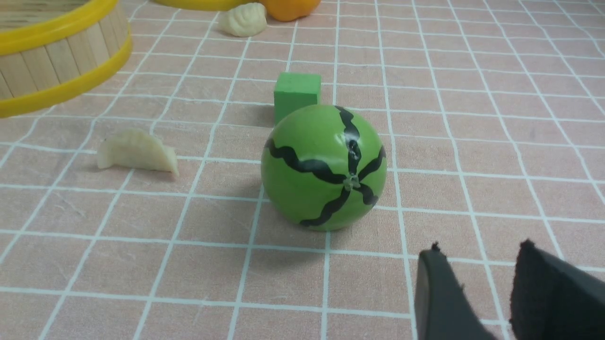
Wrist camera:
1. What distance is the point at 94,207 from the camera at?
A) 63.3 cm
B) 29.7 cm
B
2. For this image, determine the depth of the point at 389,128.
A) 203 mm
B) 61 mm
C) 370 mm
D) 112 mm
C
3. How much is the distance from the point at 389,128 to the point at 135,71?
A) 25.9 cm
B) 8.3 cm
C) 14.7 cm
A
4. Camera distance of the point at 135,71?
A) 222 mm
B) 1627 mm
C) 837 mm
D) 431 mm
D
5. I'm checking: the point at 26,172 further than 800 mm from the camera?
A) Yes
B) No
B
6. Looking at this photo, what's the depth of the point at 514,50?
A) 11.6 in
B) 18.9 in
B
